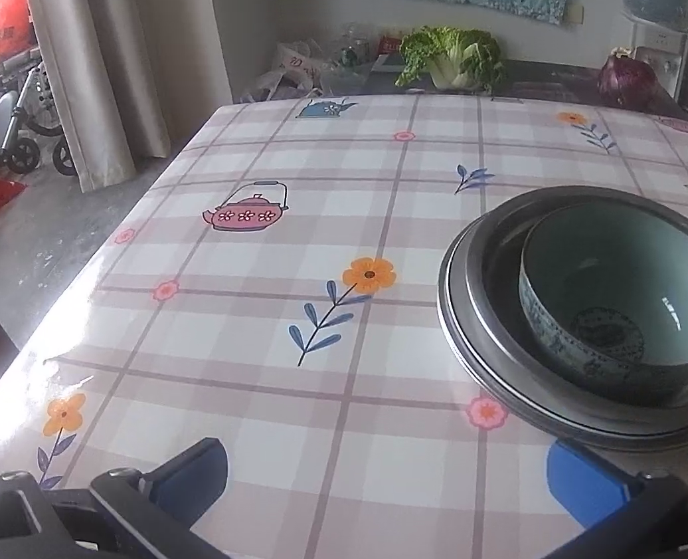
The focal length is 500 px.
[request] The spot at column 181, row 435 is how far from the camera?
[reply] 25.9 cm
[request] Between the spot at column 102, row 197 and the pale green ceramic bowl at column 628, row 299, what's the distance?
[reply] 165.5 cm
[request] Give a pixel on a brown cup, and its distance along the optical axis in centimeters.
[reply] I can't answer that: there isn't a brown cup in the photo.
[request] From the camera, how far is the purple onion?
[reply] 60.8 cm
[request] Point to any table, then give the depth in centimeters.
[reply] column 316, row 193, 43.0 cm
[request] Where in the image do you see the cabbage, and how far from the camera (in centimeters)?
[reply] column 452, row 56, 67.5 cm
